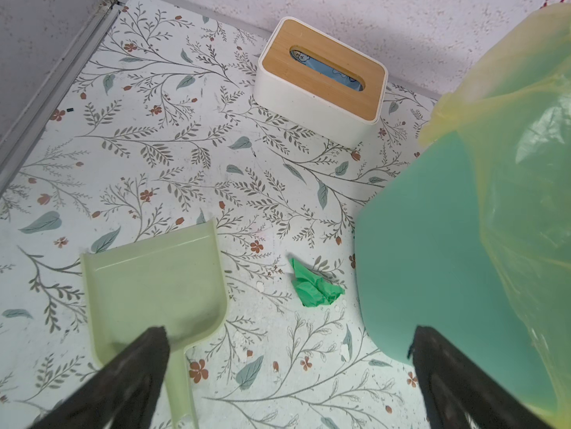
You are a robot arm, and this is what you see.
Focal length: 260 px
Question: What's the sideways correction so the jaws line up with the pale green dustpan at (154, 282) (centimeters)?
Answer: Left by 13.8 cm.

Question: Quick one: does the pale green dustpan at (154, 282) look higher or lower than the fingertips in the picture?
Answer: Higher.

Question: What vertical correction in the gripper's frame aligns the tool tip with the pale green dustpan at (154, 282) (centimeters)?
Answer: Down by 11.5 cm.

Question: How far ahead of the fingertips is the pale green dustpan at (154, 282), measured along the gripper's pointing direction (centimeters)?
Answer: 14.7 cm.

